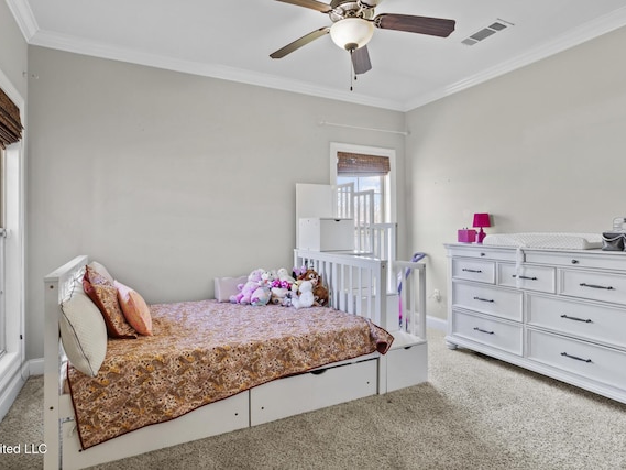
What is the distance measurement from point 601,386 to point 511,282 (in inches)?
33.6

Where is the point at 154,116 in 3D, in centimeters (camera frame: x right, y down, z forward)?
(-137, -103, 318)

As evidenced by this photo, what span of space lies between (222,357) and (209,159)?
2.02 m

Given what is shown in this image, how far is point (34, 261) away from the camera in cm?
278

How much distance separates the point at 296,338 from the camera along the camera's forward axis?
2.21m

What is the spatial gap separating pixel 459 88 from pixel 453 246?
1.68m

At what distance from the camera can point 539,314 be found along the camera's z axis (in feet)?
9.04

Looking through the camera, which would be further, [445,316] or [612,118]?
[445,316]

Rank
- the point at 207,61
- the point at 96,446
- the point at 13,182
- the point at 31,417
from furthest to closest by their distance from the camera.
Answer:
the point at 207,61 > the point at 13,182 > the point at 31,417 > the point at 96,446

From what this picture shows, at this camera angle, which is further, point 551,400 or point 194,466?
point 551,400

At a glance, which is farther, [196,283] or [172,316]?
[196,283]

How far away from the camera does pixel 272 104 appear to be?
3720 mm

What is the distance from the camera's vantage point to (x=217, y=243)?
3.46 metres

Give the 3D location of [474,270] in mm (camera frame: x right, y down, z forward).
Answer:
(1382, 301, 3225)

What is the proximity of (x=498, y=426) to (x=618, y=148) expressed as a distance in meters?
2.14

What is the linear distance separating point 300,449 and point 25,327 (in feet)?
7.59

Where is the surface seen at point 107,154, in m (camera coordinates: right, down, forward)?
(-1.70, -0.66, 3.01)

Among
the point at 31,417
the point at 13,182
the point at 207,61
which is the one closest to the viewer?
the point at 31,417

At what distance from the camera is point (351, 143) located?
4.20m

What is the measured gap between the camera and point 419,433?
2023mm

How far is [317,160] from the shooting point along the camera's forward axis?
3.99 m

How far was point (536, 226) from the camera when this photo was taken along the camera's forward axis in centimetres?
323

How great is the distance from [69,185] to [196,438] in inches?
86.3
